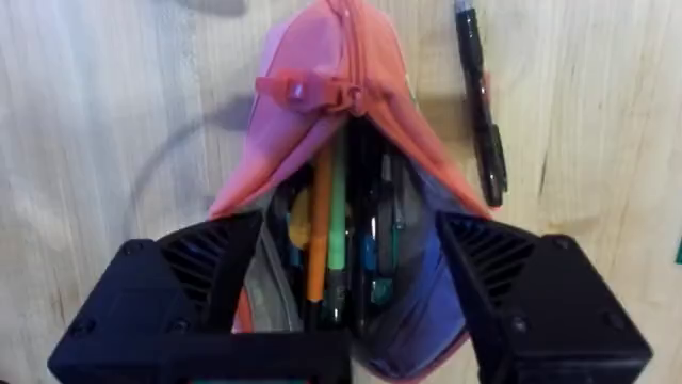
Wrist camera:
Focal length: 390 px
### What's the z-distance of the pink bag at (x=319, y=64) from the camera? Answer in cm. No need to be exact.
Maybe 18cm.

### camera to the surface at (x=137, y=121) distance pls
Answer in cm. No need to be exact.
24cm.

### Please tell me the depth of the black pen at (x=476, y=107) as seen from the camera. Answer in cm. No need to be exact.
I'd estimate 25cm.

